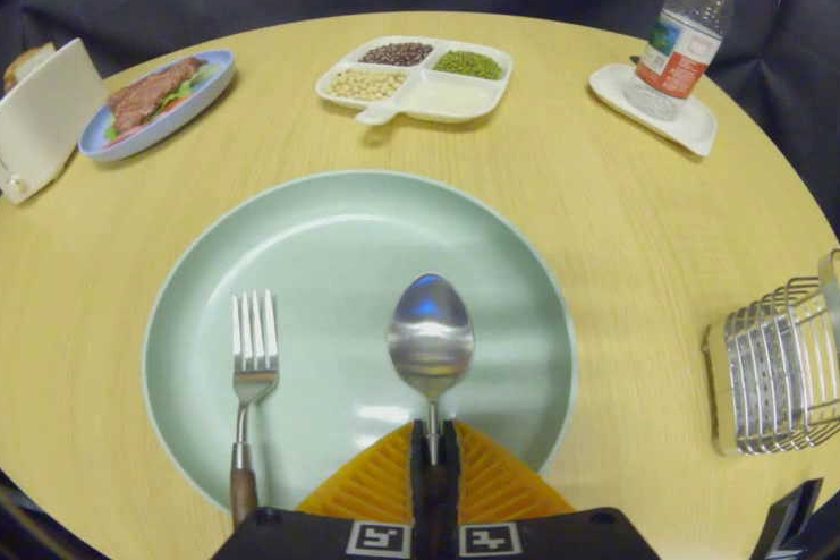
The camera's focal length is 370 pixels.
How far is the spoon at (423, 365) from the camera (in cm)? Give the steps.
Actual size ≈ 3.2 cm
Opposite edges: (390, 354), (460, 377)
Size in pixels = √((460 − 390)² + (377 − 354)²) = 74 px
Depth = focal length × actual size / size in pixels = 370 × 3.2 / 74 = 16.0 cm
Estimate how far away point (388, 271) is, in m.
0.180
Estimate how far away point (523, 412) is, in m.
0.143
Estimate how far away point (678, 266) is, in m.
0.200
